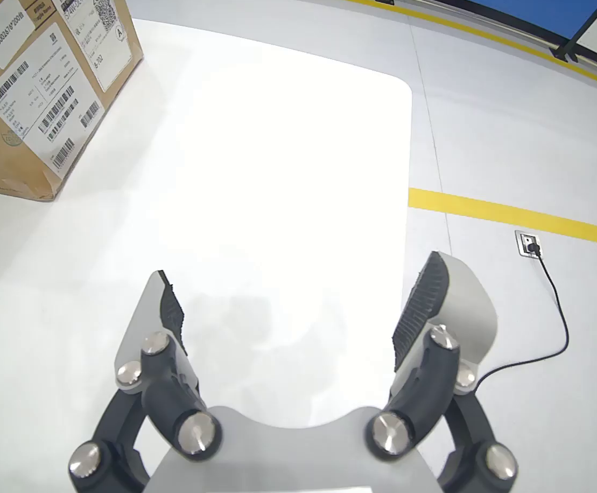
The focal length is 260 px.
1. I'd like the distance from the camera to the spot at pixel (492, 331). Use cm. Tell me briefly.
That's 7.4 centimetres.
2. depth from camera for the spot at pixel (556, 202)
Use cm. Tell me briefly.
It's roughly 106.3 centimetres from the lens.
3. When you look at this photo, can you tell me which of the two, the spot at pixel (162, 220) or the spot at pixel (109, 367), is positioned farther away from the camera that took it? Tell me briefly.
Farther: the spot at pixel (162, 220)
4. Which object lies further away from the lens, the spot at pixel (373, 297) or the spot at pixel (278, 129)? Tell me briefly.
That would be the spot at pixel (278, 129).
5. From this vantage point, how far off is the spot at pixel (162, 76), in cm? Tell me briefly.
I'd say 31.6 centimetres.
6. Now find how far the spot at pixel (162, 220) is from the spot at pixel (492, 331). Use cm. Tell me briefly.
Roughly 25.5 centimetres in a straight line.
